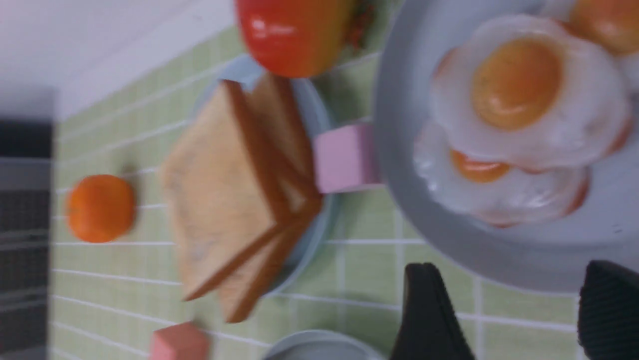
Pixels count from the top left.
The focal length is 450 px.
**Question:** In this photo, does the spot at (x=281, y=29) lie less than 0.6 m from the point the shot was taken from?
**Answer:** Yes.

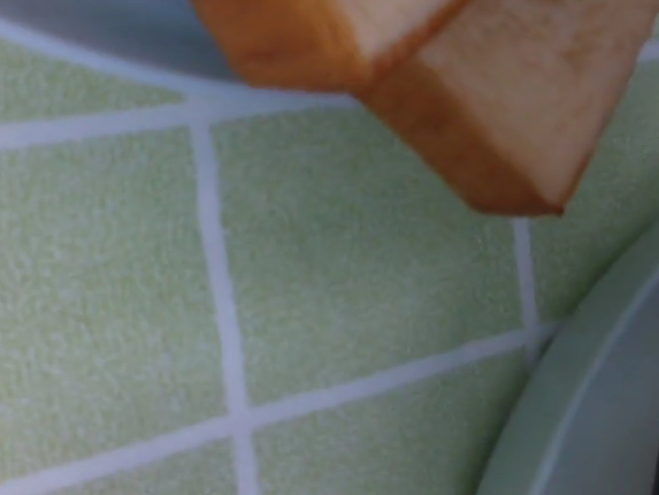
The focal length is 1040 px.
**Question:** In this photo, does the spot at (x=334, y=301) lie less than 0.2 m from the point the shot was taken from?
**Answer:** Yes.

